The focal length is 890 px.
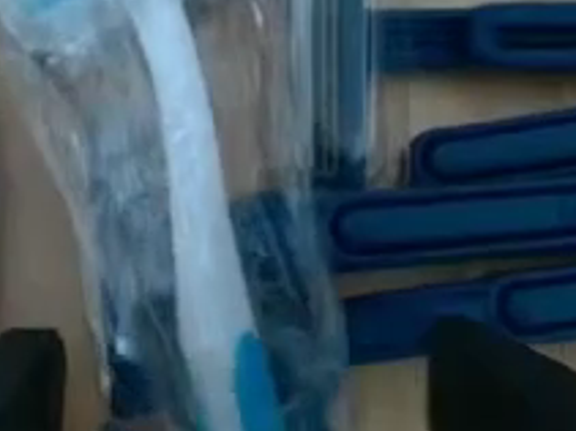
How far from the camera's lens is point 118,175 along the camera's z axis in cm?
11.0

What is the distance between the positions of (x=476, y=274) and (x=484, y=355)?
38 mm

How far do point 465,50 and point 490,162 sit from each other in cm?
1.8

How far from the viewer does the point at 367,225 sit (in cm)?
12.1

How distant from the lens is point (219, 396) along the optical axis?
10.5cm

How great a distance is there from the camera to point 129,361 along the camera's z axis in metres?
0.112

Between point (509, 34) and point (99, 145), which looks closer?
point (99, 145)

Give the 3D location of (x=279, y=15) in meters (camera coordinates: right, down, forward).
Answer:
(-0.002, -0.029, 0.127)

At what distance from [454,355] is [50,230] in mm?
60

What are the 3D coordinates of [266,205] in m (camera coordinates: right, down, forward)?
(-0.003, -0.001, 0.120)

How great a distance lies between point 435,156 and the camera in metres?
0.126

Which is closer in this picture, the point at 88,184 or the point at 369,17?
the point at 88,184

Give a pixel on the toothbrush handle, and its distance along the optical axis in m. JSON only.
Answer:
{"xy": [208, 345], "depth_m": 0.104}

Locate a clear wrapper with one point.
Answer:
[102, 129]

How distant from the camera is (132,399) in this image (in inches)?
4.42

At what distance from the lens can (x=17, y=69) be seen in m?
0.119

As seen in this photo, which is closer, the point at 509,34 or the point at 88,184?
the point at 88,184

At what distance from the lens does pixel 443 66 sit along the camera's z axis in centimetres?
13.8

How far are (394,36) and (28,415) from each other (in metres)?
0.080
